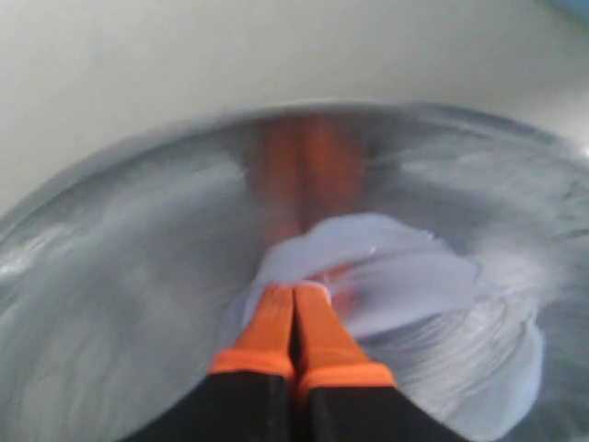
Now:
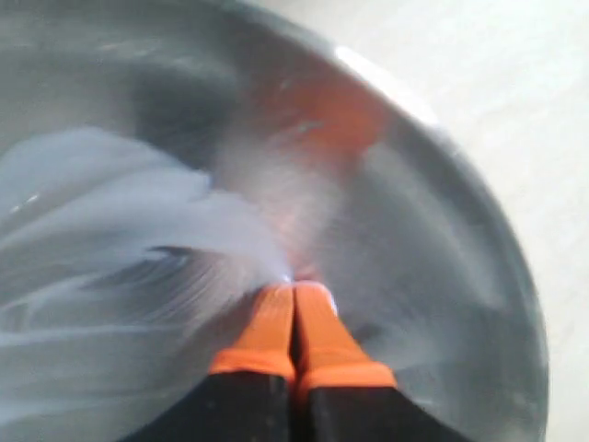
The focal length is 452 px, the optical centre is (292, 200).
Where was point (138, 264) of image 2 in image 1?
[399, 336]
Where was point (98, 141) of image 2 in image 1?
[388, 226]
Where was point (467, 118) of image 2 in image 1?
out of view
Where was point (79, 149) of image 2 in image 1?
[372, 231]
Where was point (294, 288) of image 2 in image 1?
moved
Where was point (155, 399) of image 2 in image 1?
out of view
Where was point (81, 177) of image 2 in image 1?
[368, 254]
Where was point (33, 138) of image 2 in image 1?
[340, 219]
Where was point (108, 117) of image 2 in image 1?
[400, 207]
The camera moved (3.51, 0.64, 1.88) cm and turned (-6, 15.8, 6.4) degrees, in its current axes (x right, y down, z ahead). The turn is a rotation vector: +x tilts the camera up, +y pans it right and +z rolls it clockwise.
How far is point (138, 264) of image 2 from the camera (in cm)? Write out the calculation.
In image 1: (399, 336)
Lens distortion: small
Corrected for the turn = (399, 336) rotated by (6, -15.8, -6.4) degrees = (283, 277)
Parallax in x = 283 - 138 = 145 px
Pixels from centre = 283 - 292 = -9 px
Depth = (focal length × move right - pixels from centre × move ahead) / parallax = (452 × 3.51 - (-9) × 1.88) / 145 = (1586.52 - (-16.92)) / 145 = 1603.44 / 145 = 11.1 cm
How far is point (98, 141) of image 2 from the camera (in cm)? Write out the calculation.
In image 1: (388, 226)
Lens distortion: small
Corrected for the turn = (388, 226) rotated by (6, -15.8, -6.4) degrees = (262, 175)
Parallax in x = 262 - 98 = 164 px
Pixels from centre = 262 - 292 = -30 px
Depth = (focal length × move right - pixels from centre × move ahead) / parallax = (452 × 3.51 - (-30) × 1.88) / 164 = (1586.52 - (-56.4)) / 164 = 1642.92 / 164 = 10.0 cm
